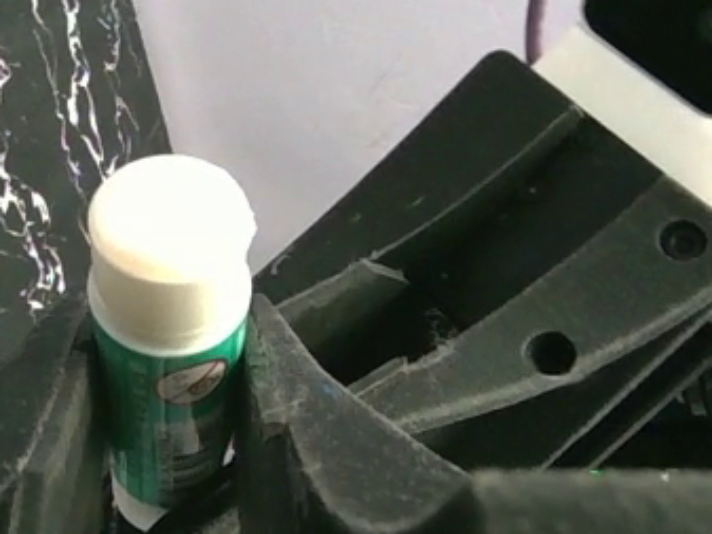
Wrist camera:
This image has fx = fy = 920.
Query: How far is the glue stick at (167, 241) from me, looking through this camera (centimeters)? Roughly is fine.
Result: 9
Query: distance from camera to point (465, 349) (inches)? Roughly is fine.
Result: 7
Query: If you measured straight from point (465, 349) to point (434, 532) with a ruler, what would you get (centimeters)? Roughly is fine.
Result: 13
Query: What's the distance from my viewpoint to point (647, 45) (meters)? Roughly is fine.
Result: 0.20
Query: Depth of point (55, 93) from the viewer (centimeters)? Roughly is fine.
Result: 65
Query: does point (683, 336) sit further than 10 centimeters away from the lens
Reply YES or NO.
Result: YES
